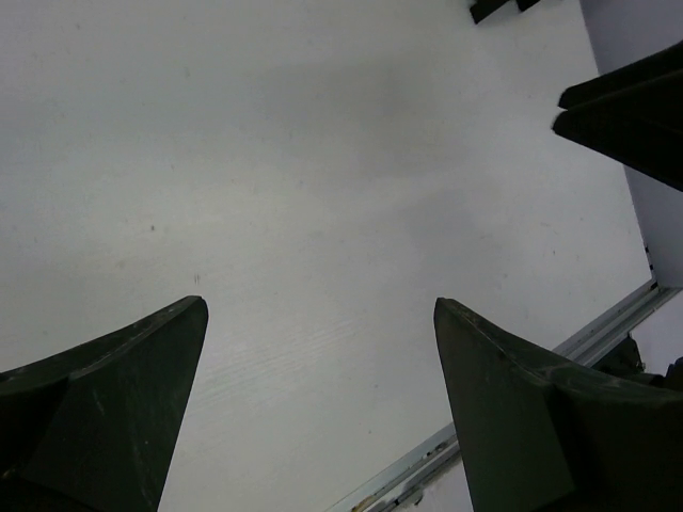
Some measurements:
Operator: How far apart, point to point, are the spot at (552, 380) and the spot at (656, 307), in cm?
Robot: Approx. 71.8 centimetres.
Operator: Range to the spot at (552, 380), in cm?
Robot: Approx. 7.6 centimetres.
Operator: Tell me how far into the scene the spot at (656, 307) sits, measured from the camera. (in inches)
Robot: Approx. 24.8 inches.
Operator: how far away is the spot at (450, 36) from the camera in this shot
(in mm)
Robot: Approx. 455 millimetres.
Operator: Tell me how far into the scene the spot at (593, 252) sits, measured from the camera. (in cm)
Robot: Approx. 55.7 centimetres.
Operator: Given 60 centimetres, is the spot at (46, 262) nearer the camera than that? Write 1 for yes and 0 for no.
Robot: 1
